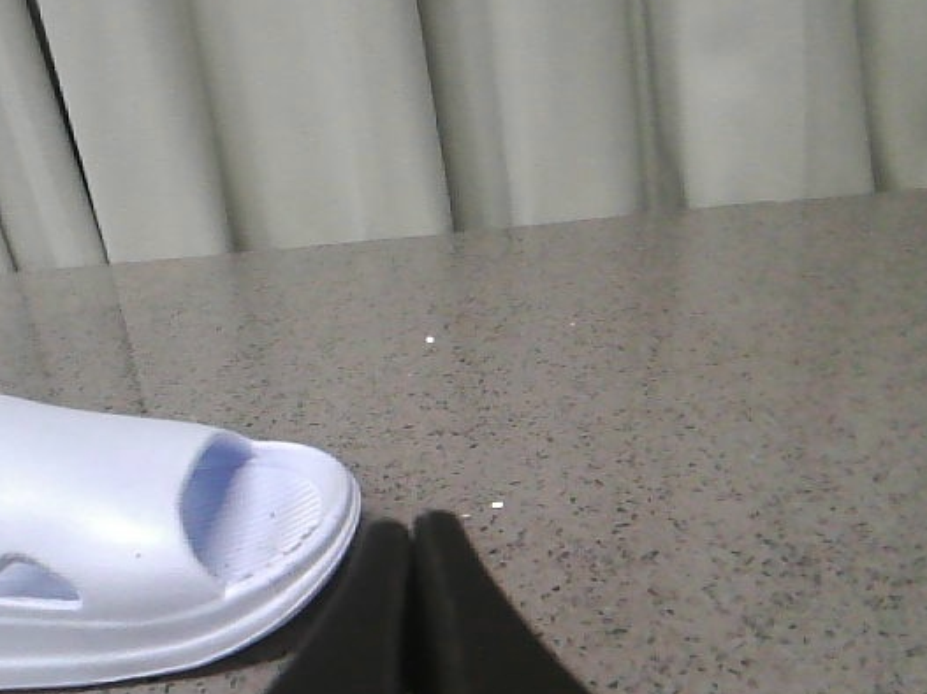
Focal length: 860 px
In a straight line, how far is the slipper at pixel x=46, y=545 from the fingertips?
A) 252 mm
B) 55 mm
C) 91 mm
D) 152 mm
D)
